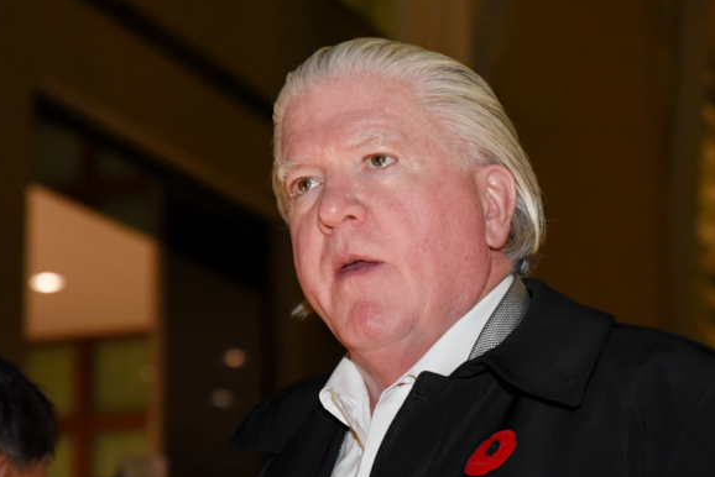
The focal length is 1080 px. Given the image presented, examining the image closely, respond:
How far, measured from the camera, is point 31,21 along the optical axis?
16.7ft

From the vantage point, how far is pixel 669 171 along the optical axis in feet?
44.1

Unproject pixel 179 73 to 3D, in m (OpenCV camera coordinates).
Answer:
(-1.04, -0.97, 6.33)

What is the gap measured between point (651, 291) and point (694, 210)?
129cm

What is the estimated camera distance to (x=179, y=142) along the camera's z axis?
20.8 feet

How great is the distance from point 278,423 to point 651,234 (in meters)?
11.9

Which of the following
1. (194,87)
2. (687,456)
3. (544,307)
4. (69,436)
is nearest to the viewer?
(687,456)

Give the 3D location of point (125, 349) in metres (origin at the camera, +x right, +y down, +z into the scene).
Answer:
(-2.34, 1.12, 10.87)

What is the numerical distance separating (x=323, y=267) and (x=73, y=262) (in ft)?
25.8

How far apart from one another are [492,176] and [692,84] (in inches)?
498

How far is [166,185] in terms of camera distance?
6626 mm

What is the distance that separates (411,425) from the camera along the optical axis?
4.66 feet

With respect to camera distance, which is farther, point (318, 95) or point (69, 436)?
point (69, 436)

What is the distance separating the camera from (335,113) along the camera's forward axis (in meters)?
1.62

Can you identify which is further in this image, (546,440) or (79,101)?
(79,101)

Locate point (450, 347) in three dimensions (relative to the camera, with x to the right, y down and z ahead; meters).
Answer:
(0.13, 0.16, 1.55)

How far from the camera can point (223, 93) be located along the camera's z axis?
6.78m

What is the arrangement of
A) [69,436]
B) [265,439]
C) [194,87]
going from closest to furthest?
[265,439] → [194,87] → [69,436]

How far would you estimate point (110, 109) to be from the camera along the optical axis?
5691 millimetres

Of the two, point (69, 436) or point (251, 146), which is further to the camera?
point (69, 436)

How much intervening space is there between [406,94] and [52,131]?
13.9 feet

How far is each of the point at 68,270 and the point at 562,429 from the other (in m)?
8.47

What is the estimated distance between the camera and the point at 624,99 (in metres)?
12.7
